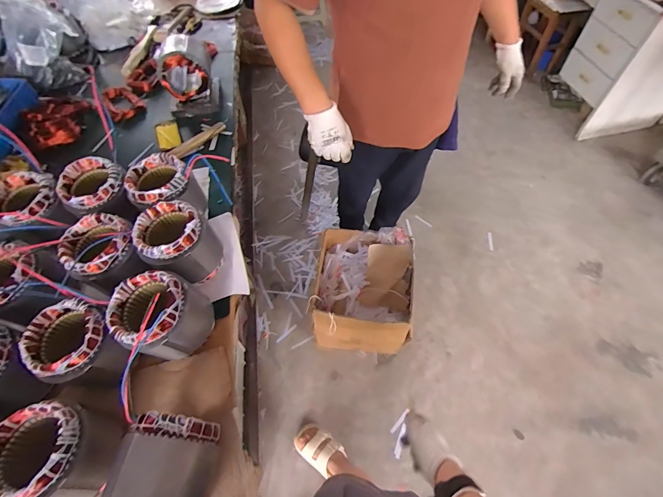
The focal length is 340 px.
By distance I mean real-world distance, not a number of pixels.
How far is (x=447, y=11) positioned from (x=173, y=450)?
968mm

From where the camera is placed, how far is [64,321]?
2.200 feet

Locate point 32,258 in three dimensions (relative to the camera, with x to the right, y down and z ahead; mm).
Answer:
(-629, 21, 716)

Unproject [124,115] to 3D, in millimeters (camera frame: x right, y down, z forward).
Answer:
(-724, -467, 1195)

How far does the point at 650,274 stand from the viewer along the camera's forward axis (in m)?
1.616

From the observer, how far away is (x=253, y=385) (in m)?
1.450

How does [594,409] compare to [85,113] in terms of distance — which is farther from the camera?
[594,409]

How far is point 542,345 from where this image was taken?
1.501 metres

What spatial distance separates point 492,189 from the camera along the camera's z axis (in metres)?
1.921

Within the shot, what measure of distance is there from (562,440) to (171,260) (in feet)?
5.139

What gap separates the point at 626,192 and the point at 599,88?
63.7 centimetres

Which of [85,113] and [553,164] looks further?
[553,164]

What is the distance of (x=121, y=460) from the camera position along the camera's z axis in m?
0.527

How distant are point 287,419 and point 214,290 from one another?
0.828m

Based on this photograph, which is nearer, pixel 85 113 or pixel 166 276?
pixel 166 276

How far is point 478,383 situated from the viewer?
144.5 cm

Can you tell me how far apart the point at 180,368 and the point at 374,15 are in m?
0.884

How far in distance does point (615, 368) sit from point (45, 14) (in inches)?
103.06

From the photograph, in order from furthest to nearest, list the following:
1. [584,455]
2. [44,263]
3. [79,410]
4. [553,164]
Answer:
1. [553,164]
2. [584,455]
3. [44,263]
4. [79,410]

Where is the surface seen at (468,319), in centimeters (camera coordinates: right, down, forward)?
(64.4, 33.6, 160.5)

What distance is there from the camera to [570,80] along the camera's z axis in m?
2.218

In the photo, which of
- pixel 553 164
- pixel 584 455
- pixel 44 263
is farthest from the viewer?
pixel 553 164

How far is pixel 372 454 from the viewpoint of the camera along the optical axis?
4.328 feet
